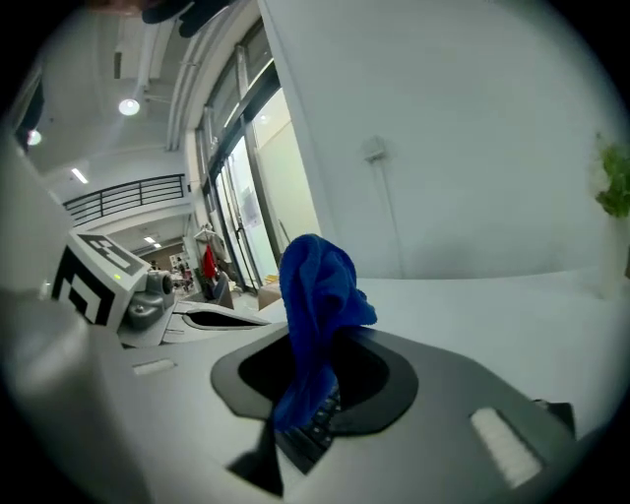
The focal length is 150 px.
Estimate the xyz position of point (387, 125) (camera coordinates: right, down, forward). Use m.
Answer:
(0.270, -0.474, 0.444)

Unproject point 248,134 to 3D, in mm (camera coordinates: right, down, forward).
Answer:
(-789, -1313, 1371)

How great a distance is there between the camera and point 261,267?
2027 millimetres

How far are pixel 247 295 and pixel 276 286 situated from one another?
7.213ft

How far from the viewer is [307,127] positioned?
0.644 m

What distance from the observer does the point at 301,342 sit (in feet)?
0.253

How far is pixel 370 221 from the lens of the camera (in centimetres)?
61.4

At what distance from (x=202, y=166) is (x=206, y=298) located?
307.3 centimetres

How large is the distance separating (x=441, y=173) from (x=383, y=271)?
453 mm

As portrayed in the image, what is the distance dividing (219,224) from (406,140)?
3.393 metres

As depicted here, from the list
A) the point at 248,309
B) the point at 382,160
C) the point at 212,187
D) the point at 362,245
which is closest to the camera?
the point at 382,160

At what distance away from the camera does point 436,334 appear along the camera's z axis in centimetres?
21.7

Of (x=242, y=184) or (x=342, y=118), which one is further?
(x=242, y=184)

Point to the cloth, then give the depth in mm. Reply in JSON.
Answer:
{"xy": [316, 294], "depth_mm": 81}

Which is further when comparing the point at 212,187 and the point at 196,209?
the point at 196,209

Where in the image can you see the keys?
(316, 437)

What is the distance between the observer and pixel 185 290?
141.53 inches

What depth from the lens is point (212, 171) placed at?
2.338m

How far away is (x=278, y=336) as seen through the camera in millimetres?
75
